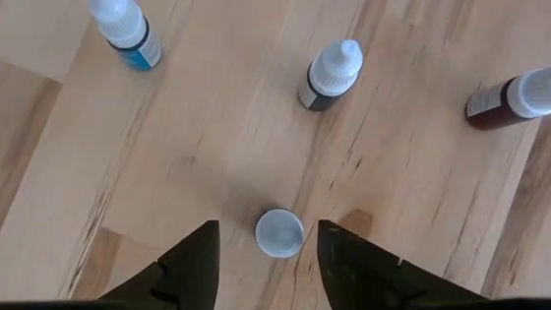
**Question:** Starting at the white-capped bottle at (513, 102) in the picture, which direction, right or left, leads horizontally to the small bottle at (336, 65)?
**Answer:** left

**Question:** If the white-capped bottle at (513, 102) were shoved sideways into the small bottle at (336, 65), which side of the white-capped bottle at (513, 102) would take the hit, left or right, as the camera sees it?
**Answer:** left

